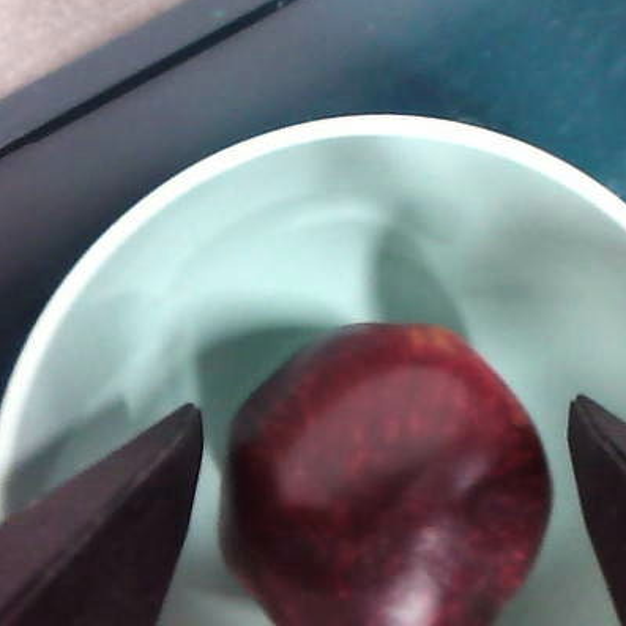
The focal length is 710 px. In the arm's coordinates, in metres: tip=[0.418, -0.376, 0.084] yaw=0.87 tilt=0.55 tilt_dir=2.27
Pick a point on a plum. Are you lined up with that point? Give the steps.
Plum: pixel (391, 492)
Going straight down, the gripper lands at: (394, 420)
Gap right in the image ≈ -0.001 m
Gap up in the image ≈ -0.009 m
Image right, in the arm's axes = (cos(yaw), sin(yaw)) = (cos(0.87), sin(0.87)) = (0.645, 0.764)
Image up, in the arm's axes = (-sin(yaw), cos(yaw)) = (-0.764, 0.645)
Move = gap right × image right + gap up × image up = -0.001 × (0.645, 0.764) + (-0.009) × (-0.764, 0.645) = (0.006, -0.007) m
New position = tip + move = (0.418, -0.376) + (0.006, -0.007) = (0.424, -0.383) m
Length of the move = √(0.006² + (-0.007)²) = 0.009 m
Lined up (within 0.02 m)? 0.009 < 0.02, so yes
